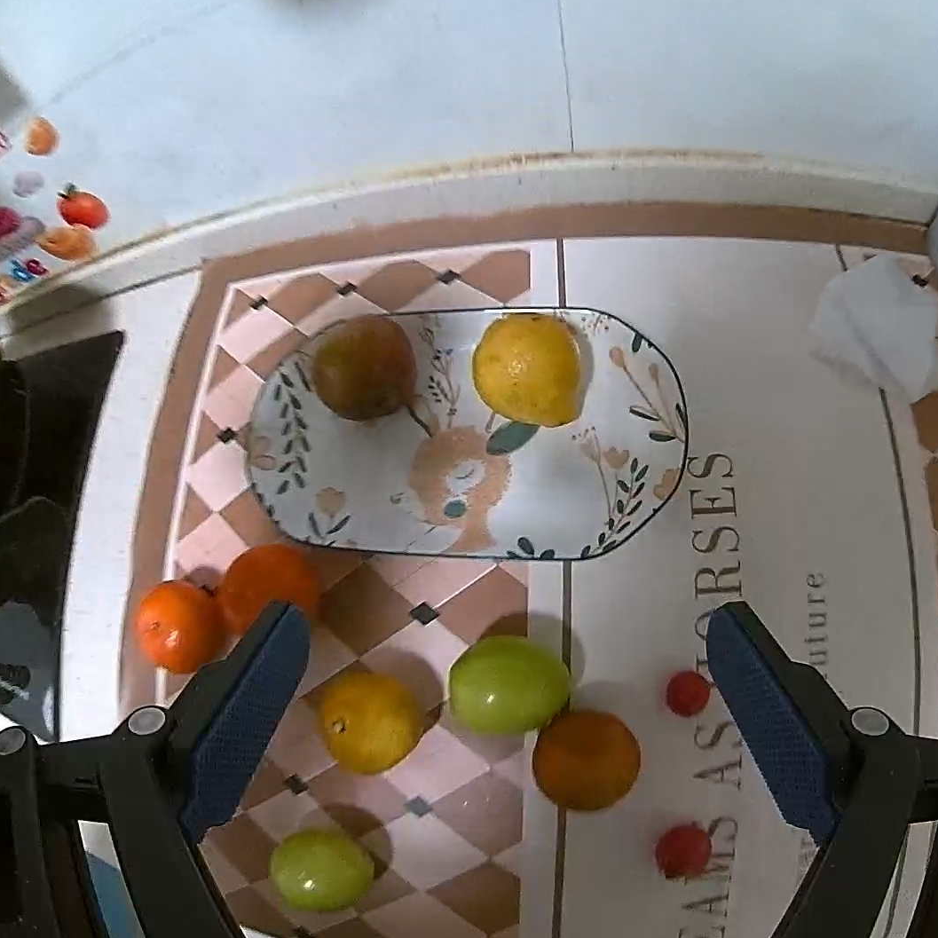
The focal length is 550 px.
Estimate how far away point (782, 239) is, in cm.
37.1
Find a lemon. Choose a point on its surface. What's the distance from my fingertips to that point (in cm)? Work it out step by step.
Where the fingertips would meet: pixel (510, 607), depth ≈ 12.9 cm
Lemon: pixel (526, 356), depth ≈ 29.3 cm
Ahead = object depth - fingertip depth = 29.3 - 12.9 = 16.4 cm
Right of the fingertips ≈ 1.0 cm
Down from the fingertips ≈ -9.0 cm
Straight-line distance = √(ahead² + right² + down²) = √(16.4² + 1.0² + (-9.0)²) = 18.7 cm
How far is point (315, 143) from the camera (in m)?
0.351
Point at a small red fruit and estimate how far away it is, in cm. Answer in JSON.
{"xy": [689, 692], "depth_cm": 26.2}
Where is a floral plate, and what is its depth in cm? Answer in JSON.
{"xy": [437, 476], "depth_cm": 33.8}
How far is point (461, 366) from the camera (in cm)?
36.0
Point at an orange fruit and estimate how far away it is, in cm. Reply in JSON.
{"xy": [586, 752], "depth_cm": 23.5}
